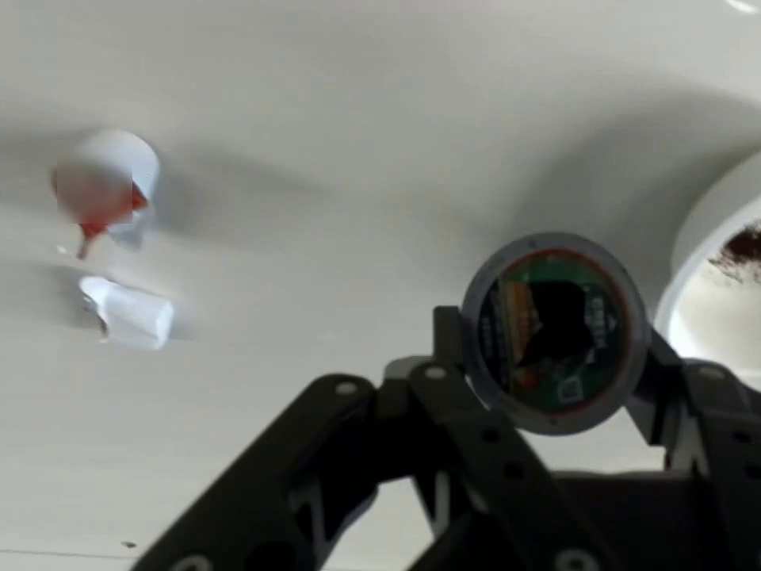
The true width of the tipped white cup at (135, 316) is one inch.
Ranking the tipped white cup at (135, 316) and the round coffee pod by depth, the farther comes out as the tipped white cup.
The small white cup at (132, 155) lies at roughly nine inches from the camera.
